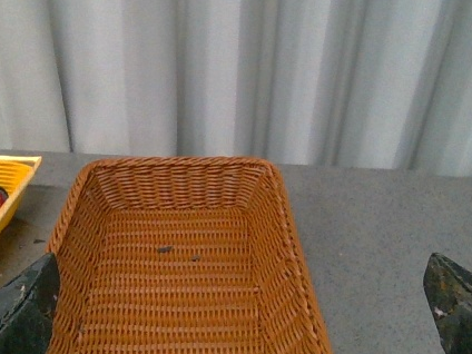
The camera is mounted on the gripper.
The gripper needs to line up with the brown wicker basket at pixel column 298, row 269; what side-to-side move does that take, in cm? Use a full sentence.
For the fingers to line up with the brown wicker basket at pixel column 298, row 269, the hand should shift 8.3 cm right.
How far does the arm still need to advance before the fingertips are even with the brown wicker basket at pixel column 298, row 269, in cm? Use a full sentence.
Moving straight along its axis, the tool tip reaches the level of the brown wicker basket at pixel column 298, row 269 after 22.2 cm.
